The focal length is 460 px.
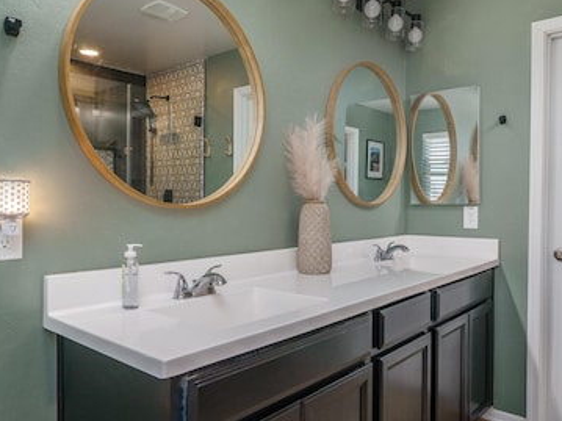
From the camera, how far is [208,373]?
1.02m

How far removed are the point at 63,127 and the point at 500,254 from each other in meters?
2.17

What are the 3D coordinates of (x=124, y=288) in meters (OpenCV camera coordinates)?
(-0.47, 0.24, 1.42)

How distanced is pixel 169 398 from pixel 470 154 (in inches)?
84.7

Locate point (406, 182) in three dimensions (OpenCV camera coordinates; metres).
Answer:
(0.79, -0.18, 2.80)

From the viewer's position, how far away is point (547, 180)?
2.29 meters

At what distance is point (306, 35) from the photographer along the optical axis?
2131 mm

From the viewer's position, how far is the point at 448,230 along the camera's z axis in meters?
2.63

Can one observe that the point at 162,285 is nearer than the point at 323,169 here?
Yes

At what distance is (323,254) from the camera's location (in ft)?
6.48

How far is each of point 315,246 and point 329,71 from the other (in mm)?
912

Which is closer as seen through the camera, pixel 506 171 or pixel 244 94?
pixel 244 94

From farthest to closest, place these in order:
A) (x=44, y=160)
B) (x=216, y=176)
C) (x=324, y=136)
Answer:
(x=324, y=136), (x=216, y=176), (x=44, y=160)

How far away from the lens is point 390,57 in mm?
2685

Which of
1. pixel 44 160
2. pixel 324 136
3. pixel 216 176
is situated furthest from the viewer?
pixel 324 136

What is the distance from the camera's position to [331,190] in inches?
90.1

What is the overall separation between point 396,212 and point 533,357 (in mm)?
1054

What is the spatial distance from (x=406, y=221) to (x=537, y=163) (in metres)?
0.82

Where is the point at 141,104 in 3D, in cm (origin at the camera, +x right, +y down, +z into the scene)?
(-46, -36, 156)

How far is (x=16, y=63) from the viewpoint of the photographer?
50.3 inches

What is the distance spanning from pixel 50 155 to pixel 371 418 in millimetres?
1294

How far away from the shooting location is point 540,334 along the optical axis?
230 cm
